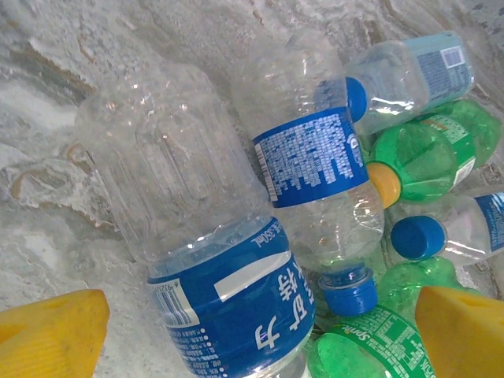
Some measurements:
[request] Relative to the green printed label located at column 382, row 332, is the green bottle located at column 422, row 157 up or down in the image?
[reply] Up.
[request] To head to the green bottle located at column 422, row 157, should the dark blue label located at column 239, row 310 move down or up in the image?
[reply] Up.
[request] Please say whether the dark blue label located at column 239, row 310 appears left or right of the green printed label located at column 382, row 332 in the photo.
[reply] Left.
